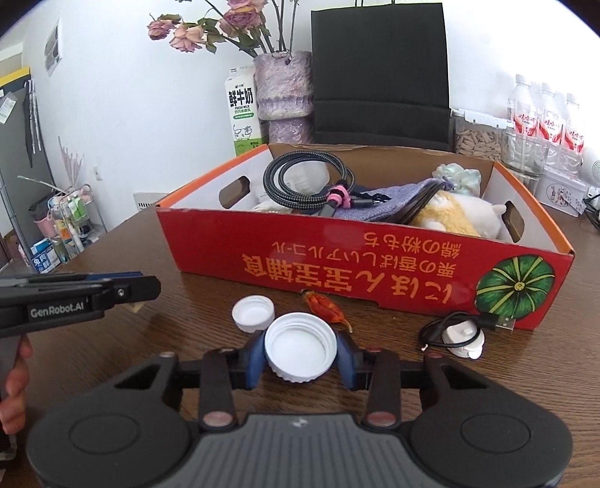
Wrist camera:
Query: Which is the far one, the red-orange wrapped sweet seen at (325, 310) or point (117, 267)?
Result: point (117, 267)
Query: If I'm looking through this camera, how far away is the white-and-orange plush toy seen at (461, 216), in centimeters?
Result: 20.0
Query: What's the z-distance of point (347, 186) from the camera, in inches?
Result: 10.3
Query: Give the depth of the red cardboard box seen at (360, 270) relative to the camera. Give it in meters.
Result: 0.182
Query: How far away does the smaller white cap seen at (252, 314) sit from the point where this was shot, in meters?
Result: 0.195
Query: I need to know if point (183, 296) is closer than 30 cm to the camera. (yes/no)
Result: yes
